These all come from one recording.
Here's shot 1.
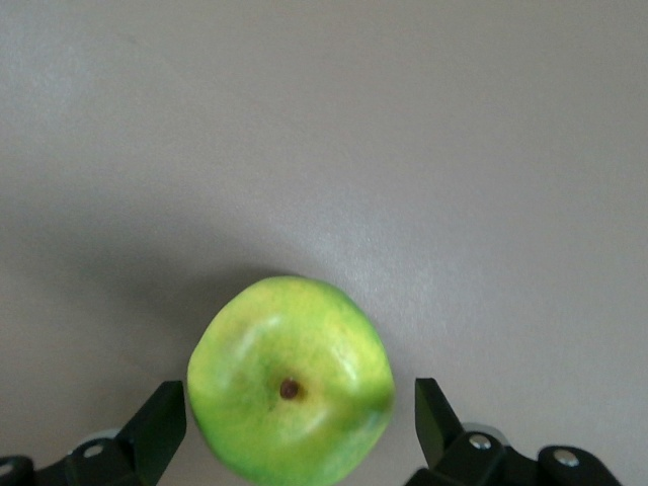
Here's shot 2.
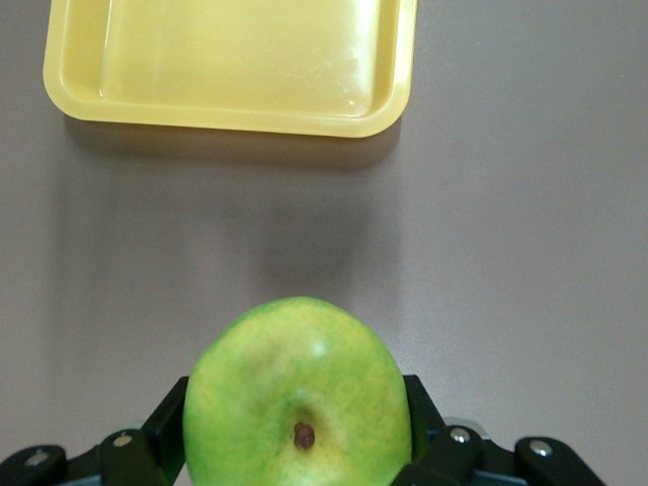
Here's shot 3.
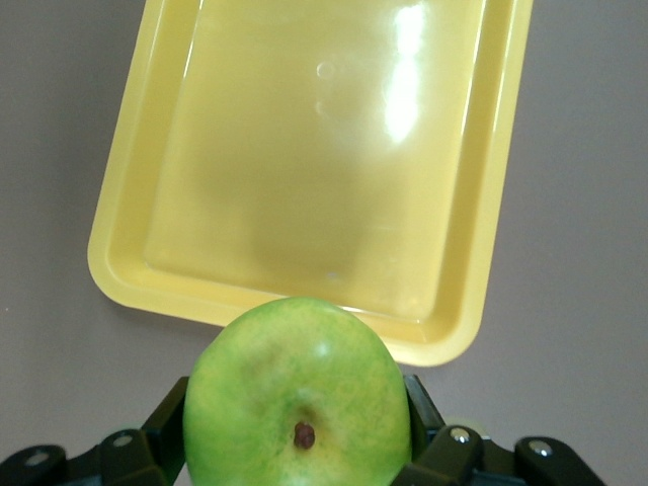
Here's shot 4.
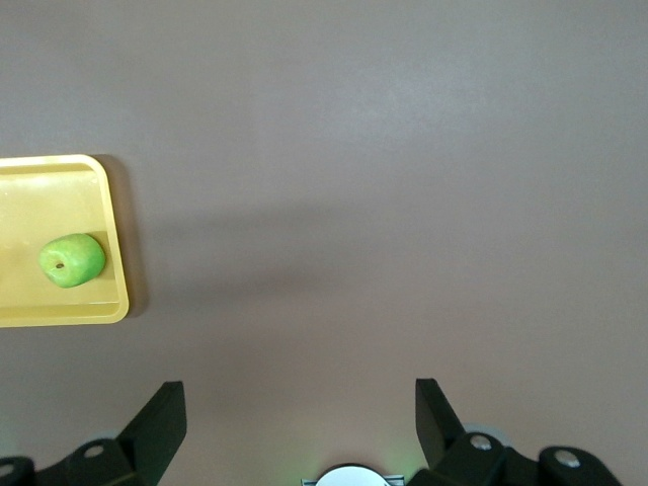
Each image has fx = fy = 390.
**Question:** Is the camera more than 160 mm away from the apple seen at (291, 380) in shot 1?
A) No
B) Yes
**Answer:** A

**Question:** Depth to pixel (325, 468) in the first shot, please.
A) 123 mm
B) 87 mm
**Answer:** A

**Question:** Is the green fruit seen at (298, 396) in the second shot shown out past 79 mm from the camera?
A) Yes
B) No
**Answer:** A

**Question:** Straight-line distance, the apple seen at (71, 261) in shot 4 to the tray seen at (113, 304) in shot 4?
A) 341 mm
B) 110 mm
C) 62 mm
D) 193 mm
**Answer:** B

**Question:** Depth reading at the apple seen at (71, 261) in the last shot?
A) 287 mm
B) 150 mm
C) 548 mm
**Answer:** C

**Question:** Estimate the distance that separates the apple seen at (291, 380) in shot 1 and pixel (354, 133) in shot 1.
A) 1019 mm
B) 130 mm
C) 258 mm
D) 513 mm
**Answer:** B

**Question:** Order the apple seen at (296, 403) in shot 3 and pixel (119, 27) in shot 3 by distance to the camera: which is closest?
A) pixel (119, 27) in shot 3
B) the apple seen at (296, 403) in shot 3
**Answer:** B

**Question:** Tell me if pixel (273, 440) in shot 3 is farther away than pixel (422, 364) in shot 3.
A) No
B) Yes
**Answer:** A

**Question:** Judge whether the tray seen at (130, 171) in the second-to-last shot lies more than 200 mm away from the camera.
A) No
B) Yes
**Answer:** B

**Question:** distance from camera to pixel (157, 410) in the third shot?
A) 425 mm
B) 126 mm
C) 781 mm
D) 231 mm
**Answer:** B

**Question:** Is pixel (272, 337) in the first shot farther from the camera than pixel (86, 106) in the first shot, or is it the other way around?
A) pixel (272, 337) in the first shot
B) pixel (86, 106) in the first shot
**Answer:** B

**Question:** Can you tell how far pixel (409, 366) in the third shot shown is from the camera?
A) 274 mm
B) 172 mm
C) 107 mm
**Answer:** A

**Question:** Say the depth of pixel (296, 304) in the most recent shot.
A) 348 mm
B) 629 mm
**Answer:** B

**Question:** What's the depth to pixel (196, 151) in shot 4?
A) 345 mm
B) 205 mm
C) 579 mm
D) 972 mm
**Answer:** C

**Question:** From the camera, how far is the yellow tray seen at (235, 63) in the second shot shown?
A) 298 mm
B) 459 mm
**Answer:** A

